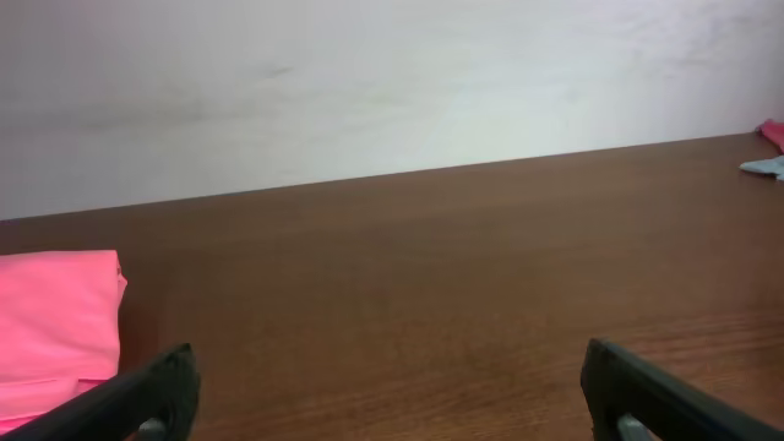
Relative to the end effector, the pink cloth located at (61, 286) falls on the left.
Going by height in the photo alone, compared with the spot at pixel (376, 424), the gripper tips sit higher.
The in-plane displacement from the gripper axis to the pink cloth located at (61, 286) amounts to 27.1 centimeters to the left and 11.7 centimeters down.
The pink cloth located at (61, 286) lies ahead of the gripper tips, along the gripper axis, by 19.4 centimeters.
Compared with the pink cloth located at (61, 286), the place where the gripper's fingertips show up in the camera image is lower.
